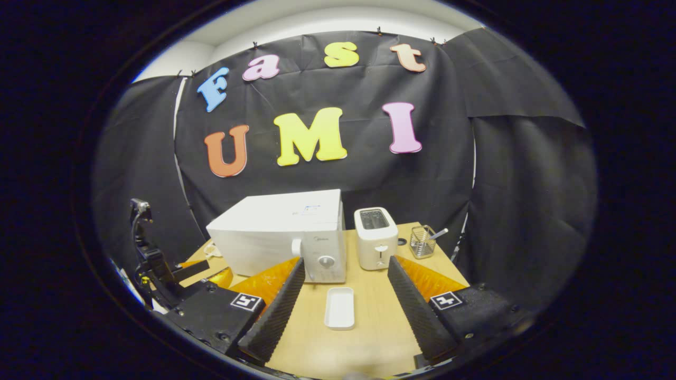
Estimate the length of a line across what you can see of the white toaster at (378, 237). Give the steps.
Real span ≈ 12.2 cm
Opposite edges: (357, 240), (398, 236)
Span in the image = √((398 − 357)² + (240 − 236)²) = 41 px
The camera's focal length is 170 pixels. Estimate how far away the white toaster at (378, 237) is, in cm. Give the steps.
Distance from the camera = focal length × real span / span in the image = 170 × 12.2 / 41 = 50.6 cm
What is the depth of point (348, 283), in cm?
46.3
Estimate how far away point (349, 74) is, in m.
0.691
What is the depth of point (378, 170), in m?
0.827
